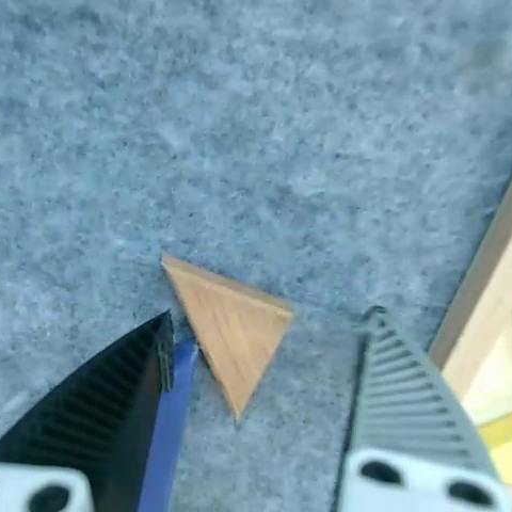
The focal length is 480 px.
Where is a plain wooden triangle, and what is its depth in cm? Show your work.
Position in the image: (230, 325)
Edges: (196, 338), (282, 298)
Size in pixels = √((282 − 196)² + (338 − 298)²) = 95 px
True size ≈ 2.3 cm
Depth = focal length × true size / size in pixels = 480 × 2.3 / 95 = 11.6 cm
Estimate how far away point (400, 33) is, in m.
0.098
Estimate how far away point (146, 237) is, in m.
0.115
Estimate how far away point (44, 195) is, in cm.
11.1
